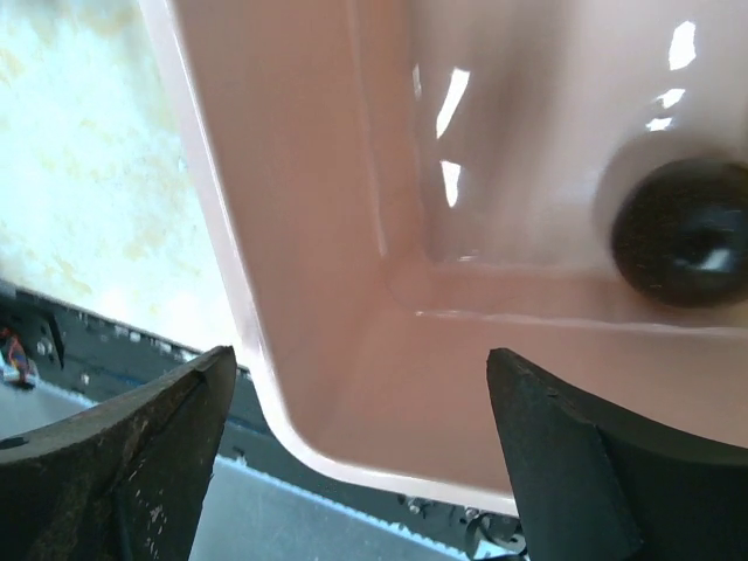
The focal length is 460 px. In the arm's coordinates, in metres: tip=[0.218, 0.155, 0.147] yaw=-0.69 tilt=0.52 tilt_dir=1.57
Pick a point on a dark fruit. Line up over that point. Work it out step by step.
Dark fruit: pixel (679, 242)
Spot straight below the gripper: (449, 213)
Gap right in the picture ~ 0.103 m
Gap up in the picture ~ 0.020 m (as if seen from straight overhead; perspective puts the point's pixel below the landing spot)
Picture right, in the arm's axes = (cos(yaw), sin(yaw)) = (cos(-0.69), sin(-0.69)) = (0.771, -0.637)
Picture up, in the arm's axes = (-sin(yaw), cos(yaw)) = (0.637, 0.771)
Move = gap right * picture right + gap up * picture up = 0.103 * (0.771, -0.637) + 0.020 * (0.637, 0.771) = (0.092, -0.050) m
New position = tip + move = (0.218, 0.155) + (0.092, -0.050) = (0.310, 0.105) m
Distance to move = sqrt(0.092**2 + (-0.050)**2) = 0.105 m
Lined up to begin with (within 0.02 m)? 0.105 >= 0.02, so no
